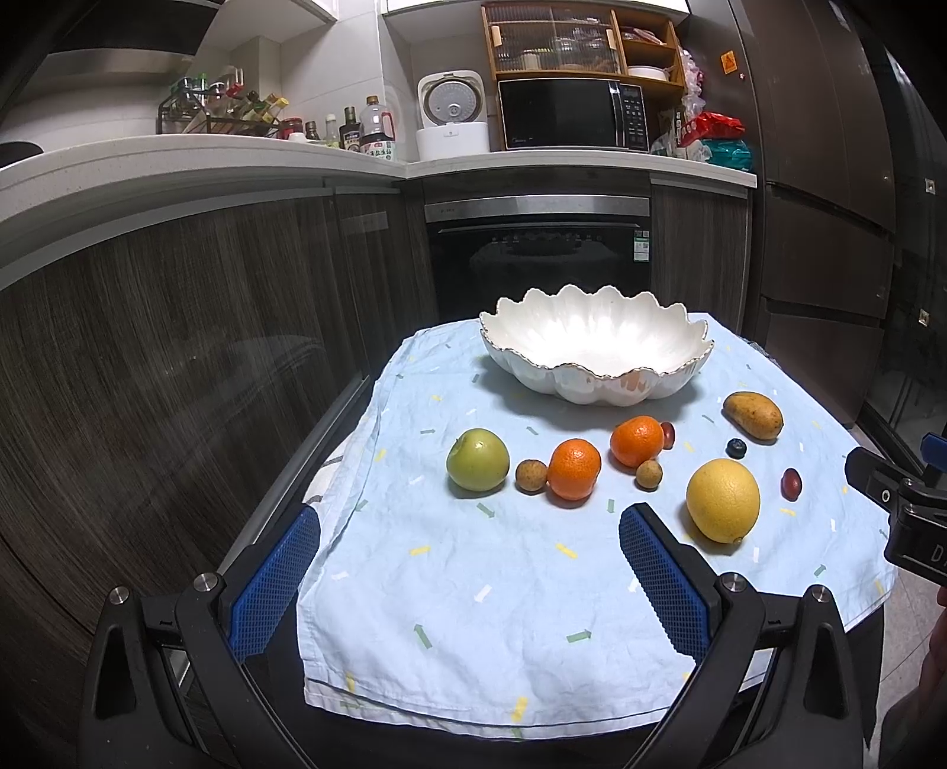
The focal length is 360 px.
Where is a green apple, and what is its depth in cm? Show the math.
Pixel: (478, 460)
Opposite edges: (452, 445), (505, 477)
Size in the image = sqrt((505 - 452)^2 + (477 - 445)^2) = 62 px
Actual size: about 4.6 cm
Distance = focal length * actual size / size in the image = 360 * 4.6 / 62 = 26.7 cm
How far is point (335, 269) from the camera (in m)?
0.519
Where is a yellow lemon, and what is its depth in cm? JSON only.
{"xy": [721, 490], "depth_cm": 18.9}
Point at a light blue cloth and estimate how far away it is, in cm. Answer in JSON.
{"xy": [445, 610], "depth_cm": 19.2}
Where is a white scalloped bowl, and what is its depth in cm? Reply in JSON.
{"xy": [583, 348], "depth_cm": 48.9}
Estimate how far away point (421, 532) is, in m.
0.248
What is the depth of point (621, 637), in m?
0.160
